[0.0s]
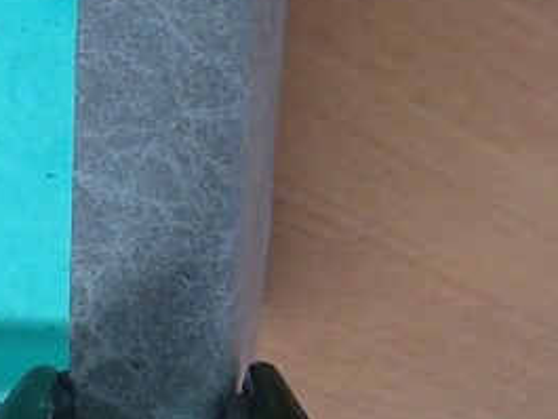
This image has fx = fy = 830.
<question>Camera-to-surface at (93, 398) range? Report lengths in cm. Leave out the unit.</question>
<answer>8.7</answer>
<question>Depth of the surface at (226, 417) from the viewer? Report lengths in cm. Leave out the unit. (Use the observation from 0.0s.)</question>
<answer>8.8</answer>
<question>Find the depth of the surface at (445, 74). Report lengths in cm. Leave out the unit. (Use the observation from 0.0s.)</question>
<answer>16.6</answer>
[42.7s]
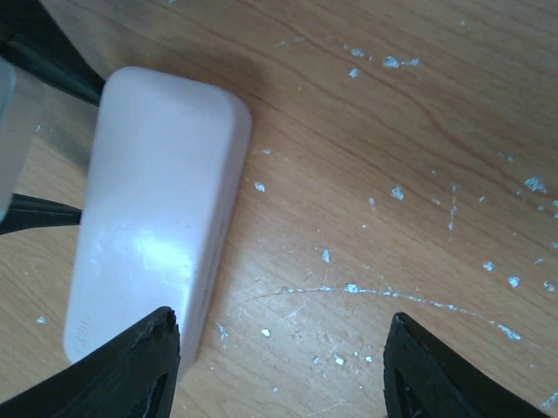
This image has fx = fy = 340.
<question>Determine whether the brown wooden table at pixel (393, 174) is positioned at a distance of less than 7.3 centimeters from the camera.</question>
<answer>No.</answer>
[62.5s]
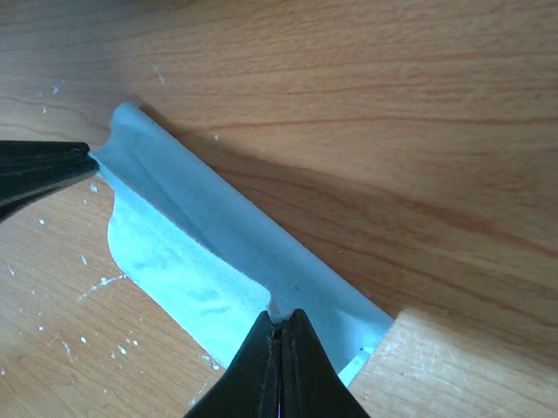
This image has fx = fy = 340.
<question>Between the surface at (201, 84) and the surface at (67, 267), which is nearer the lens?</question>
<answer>surface at (201, 84)</answer>
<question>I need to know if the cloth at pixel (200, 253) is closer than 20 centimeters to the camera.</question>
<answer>Yes.</answer>
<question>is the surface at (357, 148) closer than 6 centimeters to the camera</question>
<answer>No.</answer>
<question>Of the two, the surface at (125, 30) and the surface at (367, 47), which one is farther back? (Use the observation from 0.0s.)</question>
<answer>surface at (367, 47)</answer>
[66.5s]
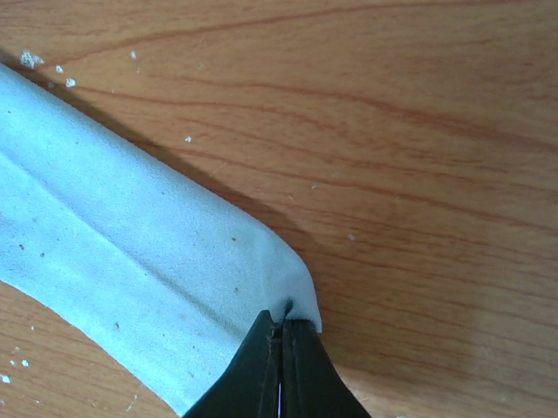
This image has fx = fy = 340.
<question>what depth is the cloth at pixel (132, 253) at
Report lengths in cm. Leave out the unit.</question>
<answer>10.6</answer>
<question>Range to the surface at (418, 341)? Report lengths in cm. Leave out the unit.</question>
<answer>8.8</answer>
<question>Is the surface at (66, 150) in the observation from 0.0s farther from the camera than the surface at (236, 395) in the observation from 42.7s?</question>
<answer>No.</answer>
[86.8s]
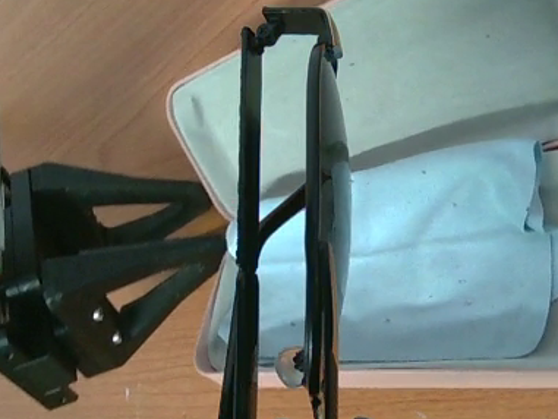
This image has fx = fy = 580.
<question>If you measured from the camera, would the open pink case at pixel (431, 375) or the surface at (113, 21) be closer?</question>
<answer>open pink case at pixel (431, 375)</answer>
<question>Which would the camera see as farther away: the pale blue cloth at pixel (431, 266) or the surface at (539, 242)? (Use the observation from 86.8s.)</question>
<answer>pale blue cloth at pixel (431, 266)</answer>
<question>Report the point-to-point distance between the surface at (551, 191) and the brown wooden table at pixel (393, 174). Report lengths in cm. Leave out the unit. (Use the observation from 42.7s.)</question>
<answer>6.5</answer>
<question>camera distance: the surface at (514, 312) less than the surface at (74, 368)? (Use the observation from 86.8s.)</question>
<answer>Yes.</answer>
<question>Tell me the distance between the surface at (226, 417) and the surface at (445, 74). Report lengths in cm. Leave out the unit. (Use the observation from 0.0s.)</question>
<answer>9.9</answer>
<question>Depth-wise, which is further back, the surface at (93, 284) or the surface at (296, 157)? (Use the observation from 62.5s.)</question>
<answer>surface at (93, 284)</answer>
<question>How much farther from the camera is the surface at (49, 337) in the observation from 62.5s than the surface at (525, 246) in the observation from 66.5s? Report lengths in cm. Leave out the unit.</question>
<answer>15.9</answer>
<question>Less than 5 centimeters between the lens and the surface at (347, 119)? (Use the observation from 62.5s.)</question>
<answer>No.</answer>
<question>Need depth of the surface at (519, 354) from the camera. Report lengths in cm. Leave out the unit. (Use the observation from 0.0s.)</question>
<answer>18.9</answer>
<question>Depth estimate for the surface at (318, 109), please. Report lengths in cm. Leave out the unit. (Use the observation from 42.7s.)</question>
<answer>16.5</answer>
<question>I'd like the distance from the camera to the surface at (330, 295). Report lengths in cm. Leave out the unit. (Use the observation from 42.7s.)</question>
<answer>17.5</answer>
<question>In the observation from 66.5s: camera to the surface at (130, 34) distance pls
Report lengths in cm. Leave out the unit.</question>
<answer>9.5</answer>
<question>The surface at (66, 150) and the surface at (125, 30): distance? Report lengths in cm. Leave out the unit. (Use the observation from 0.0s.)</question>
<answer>8.6</answer>
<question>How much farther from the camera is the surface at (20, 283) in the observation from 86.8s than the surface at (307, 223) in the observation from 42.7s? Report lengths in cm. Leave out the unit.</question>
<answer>5.3</answer>
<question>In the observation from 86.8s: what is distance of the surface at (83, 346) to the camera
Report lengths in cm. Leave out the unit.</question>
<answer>24.2</answer>
